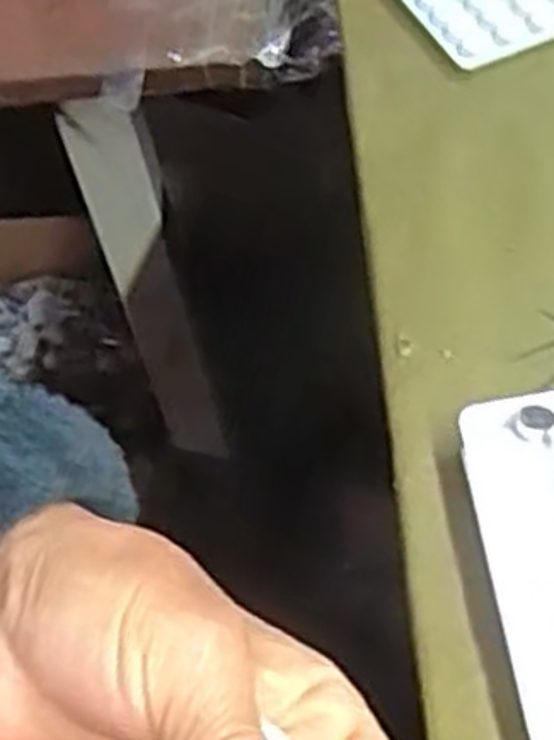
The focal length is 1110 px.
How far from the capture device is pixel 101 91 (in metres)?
0.518

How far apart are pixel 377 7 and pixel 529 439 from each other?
0.728ft

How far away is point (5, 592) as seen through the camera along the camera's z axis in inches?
10.44

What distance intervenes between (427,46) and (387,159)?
0.064 metres

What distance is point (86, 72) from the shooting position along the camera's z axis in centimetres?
51.4

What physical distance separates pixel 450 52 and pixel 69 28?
8.23 inches

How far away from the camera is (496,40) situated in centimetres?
41.6

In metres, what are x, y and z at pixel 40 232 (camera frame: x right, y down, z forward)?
(-0.206, -0.124, 1.014)

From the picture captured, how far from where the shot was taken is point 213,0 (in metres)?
0.527

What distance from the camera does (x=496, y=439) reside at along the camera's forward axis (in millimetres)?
309

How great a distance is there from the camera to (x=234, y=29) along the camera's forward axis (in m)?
0.518

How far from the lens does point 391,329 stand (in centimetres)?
35.0

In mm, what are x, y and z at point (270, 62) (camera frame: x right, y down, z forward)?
(-3, -142, 506)

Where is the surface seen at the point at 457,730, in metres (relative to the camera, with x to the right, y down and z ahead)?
(0.045, 0.088, 0.276)

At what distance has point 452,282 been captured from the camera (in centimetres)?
35.6

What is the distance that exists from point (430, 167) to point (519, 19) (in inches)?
3.27
